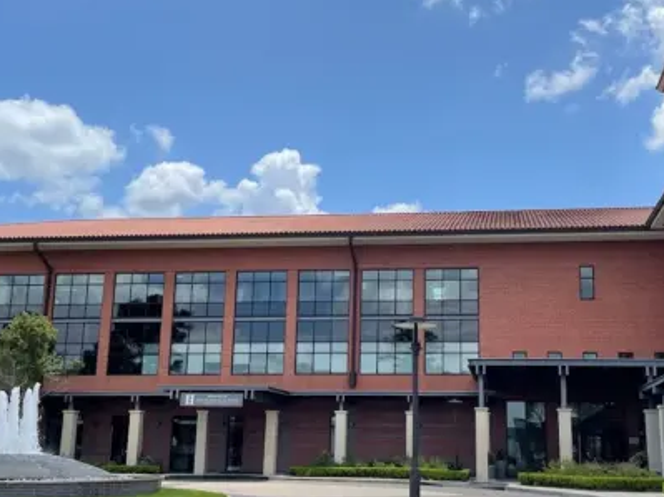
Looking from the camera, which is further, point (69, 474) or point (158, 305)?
point (158, 305)

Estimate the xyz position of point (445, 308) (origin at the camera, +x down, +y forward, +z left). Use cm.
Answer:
(272, 4018, -514)

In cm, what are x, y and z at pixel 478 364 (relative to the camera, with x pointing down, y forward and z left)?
(437, 3307, -549)

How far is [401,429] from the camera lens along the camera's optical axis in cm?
4013

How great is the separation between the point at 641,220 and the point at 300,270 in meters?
15.8

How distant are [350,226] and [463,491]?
58.6ft

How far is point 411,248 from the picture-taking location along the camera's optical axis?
41133 mm

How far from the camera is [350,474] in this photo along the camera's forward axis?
35494mm

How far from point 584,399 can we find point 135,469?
1914cm

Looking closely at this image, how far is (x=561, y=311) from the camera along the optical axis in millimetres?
38539

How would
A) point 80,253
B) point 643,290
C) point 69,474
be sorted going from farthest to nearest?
point 80,253, point 643,290, point 69,474

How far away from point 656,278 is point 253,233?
1806cm

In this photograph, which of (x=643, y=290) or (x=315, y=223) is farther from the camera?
(x=315, y=223)

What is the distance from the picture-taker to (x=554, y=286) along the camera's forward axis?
38863 mm

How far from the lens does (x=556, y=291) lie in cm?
3879

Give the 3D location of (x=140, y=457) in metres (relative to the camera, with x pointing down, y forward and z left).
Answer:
(9.47, 40.80, 8.61)

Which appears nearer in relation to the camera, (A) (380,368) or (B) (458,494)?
(B) (458,494)

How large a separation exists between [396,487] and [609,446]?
1059 cm

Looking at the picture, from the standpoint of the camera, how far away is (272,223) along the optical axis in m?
48.0

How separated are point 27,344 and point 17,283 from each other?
649 centimetres

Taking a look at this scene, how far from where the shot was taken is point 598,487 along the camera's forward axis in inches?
1053

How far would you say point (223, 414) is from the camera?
42146 mm

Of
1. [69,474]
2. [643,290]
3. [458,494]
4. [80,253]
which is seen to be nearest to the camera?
[69,474]
